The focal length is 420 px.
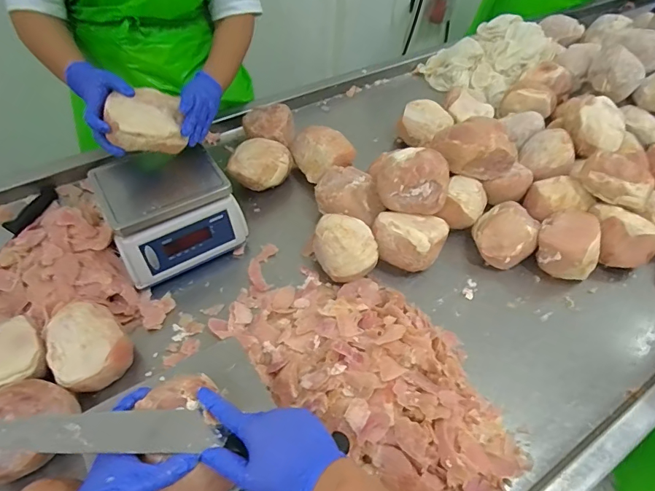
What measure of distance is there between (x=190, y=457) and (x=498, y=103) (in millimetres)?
1137

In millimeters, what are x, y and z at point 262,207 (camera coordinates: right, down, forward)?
(-145, -84, 946)

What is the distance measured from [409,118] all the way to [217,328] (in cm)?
67.1

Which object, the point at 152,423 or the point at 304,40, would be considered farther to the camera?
the point at 304,40

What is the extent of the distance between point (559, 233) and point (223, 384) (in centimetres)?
66.3

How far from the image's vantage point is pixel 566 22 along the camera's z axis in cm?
137.8

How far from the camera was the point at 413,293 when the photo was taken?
0.794 metres

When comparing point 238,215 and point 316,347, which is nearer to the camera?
point 316,347

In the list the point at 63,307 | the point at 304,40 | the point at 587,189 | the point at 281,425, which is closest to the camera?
the point at 281,425

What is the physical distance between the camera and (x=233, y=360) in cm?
59.2

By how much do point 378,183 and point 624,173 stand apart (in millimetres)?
467

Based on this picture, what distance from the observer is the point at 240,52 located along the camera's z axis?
93.2 centimetres

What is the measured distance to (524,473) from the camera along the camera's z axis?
0.595 meters

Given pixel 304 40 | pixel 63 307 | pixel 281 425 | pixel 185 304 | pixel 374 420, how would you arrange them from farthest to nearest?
1. pixel 304 40
2. pixel 185 304
3. pixel 63 307
4. pixel 374 420
5. pixel 281 425

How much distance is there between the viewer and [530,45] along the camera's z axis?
1220 mm

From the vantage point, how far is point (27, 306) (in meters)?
0.718

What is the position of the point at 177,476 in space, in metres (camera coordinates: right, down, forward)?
(-0.146, 0.225, 0.410)

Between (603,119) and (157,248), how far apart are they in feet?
3.206

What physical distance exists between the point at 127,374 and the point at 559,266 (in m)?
0.795

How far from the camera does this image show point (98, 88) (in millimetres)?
688

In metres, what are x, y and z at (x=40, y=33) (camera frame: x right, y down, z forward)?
(-0.552, -0.409, 0.811)

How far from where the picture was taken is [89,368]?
2.064ft
